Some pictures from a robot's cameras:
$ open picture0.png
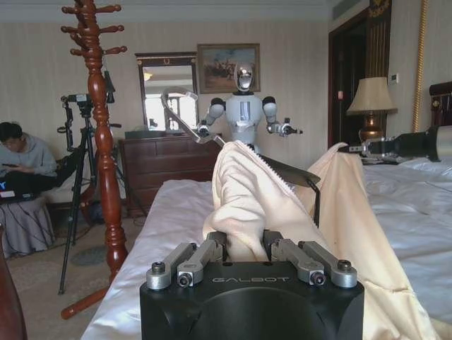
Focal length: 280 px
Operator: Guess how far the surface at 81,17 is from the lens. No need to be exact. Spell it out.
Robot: one hundred twenty centimetres
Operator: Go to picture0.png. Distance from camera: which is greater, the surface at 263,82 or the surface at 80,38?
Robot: the surface at 263,82
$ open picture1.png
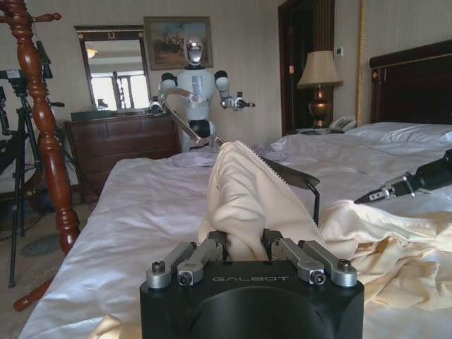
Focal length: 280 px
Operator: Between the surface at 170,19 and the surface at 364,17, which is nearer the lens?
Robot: the surface at 364,17
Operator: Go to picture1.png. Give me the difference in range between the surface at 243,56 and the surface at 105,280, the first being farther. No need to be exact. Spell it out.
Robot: three hundred nineteen centimetres
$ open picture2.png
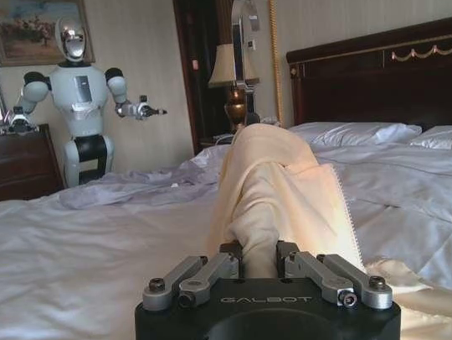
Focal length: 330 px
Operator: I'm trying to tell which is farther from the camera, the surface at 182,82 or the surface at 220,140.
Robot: the surface at 182,82
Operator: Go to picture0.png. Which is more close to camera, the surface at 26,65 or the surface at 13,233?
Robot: the surface at 13,233
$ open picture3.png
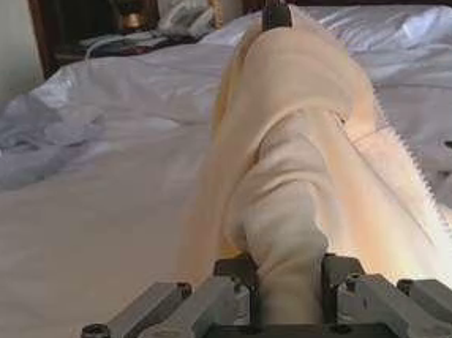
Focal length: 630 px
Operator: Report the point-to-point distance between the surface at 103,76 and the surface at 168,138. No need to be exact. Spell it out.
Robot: fifty-two centimetres
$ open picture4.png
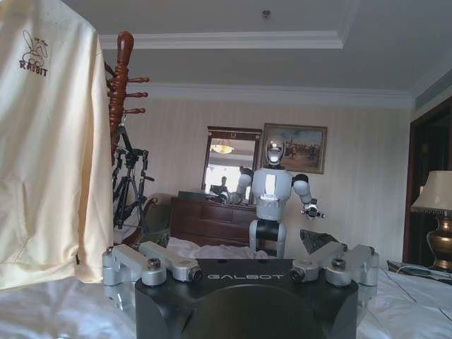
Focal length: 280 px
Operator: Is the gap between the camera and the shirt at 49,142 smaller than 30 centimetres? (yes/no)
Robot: no
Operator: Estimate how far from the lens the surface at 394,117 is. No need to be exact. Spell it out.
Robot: three hundred thirty-six centimetres
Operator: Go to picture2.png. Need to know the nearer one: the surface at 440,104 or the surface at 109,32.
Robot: the surface at 440,104
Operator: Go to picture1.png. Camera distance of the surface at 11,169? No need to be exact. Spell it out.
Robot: two hundred seventy-nine centimetres
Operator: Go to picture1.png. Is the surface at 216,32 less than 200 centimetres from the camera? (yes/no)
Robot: no
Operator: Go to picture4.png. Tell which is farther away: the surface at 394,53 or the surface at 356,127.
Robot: the surface at 356,127
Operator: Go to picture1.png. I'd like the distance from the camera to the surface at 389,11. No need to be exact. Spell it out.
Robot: two hundred thirteen centimetres
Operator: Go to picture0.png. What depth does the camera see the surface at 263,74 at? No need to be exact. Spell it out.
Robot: three hundred sixty-eight centimetres
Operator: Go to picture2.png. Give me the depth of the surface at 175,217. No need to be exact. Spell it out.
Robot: one hundred three centimetres
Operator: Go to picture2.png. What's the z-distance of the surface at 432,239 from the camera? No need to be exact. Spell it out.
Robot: seventy centimetres
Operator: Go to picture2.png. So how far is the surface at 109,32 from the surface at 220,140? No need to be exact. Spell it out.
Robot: one hundred eighty-one centimetres
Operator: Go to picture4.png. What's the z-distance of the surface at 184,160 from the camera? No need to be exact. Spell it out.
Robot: three hundred eighty-seven centimetres
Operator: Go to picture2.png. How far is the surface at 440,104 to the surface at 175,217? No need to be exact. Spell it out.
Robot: one hundred fifty-four centimetres
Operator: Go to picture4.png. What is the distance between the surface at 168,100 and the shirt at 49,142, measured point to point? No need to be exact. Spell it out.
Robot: three hundred sixty-five centimetres
